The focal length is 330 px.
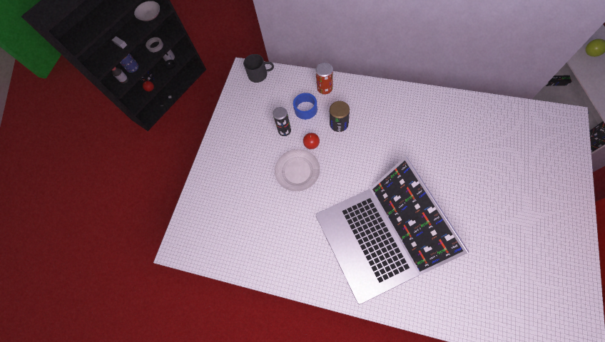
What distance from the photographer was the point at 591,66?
161.3cm

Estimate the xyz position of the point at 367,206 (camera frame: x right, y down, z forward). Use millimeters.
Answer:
(228, 126, 1155)

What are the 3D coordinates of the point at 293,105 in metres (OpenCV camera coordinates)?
(-0.035, -0.259, 1.302)

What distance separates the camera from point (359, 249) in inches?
43.39

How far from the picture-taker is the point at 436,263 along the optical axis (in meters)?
0.994

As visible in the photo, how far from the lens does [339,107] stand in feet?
3.958

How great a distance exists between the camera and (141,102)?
2.313 metres

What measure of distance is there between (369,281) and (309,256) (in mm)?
208

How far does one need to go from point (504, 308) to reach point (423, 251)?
0.964ft

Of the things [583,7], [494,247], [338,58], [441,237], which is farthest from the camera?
[338,58]

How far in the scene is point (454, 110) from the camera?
4.222ft

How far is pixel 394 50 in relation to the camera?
5.395ft

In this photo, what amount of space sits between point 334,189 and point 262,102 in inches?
19.08

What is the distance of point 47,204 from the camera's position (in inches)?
90.61

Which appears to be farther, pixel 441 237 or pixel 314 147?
pixel 314 147

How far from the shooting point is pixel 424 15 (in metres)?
1.423

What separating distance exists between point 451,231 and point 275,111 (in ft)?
2.297

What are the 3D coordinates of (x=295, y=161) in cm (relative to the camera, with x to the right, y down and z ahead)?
(-2.6, -3.7, 125.6)

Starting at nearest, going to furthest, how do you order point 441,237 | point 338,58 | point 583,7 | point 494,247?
1. point 441,237
2. point 494,247
3. point 583,7
4. point 338,58

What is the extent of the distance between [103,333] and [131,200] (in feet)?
2.669

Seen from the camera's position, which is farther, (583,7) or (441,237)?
(583,7)

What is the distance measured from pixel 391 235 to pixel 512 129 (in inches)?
24.58

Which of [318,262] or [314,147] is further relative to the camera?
[314,147]
